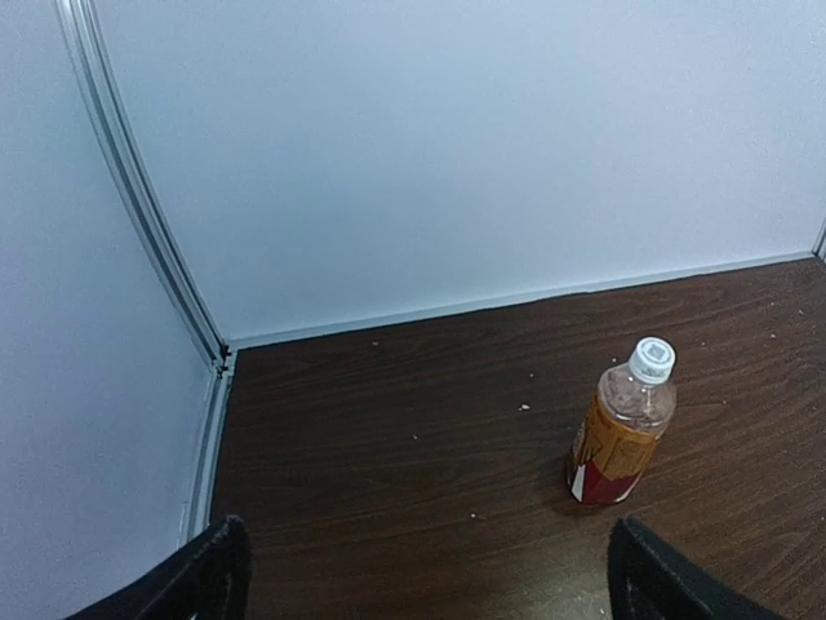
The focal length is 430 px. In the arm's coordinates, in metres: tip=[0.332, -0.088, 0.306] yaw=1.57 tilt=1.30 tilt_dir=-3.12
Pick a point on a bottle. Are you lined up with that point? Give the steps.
Bottle: at (624, 426)
Going straight down, the gripper lands: below the image
Offset right in the image ≈ 0.132 m
Offset up in the image ≈ 0.138 m
Image right, in the arm's axes = (cos(yaw), sin(yaw)) = (cos(1.57), sin(1.57)) = (0.001, 1.000)
Image up, in the arm's axes = (-sin(yaw), cos(yaw)) = (-1.000, 0.001)
Move = offset right × image right + offset up × image up = 0.132 × (0.001, 1.000) + 0.138 × (-1.000, 0.001) = (-0.138, 0.132) m
Goal = tip + move = (0.332, -0.088) + (-0.138, 0.132) = (0.194, 0.044) m
Distance to move = √((-0.138)² + 0.132²) = 0.191 m
Lined up (within 0.02 m)? 0.191 ≥ 0.02, so no
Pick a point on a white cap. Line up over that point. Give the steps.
White cap: at (652, 361)
Going straight down, the gripper lands: below the image
Offset right in the image ≈ 0.146 m
Offset up in the image ≈ 0.154 m
Image right, in the arm's axes = (cos(yaw), sin(yaw)) = (cos(1.57), sin(1.57)) = (0.001, 1.000)
Image up, in the arm's axes = (-sin(yaw), cos(yaw)) = (-1.000, 0.001)
Move = offset right × image right + offset up × image up = 0.146 × (0.001, 1.000) + 0.154 × (-1.000, 0.001) = (-0.154, 0.146) m
Goal = tip + move = (0.332, -0.088) + (-0.154, 0.146) = (0.178, 0.058) m
Distance to move = √((-0.154)² + 0.146²) = 0.212 m
Lined up before the move (within 0.02 m)? 0.212 ≥ 0.02, so no
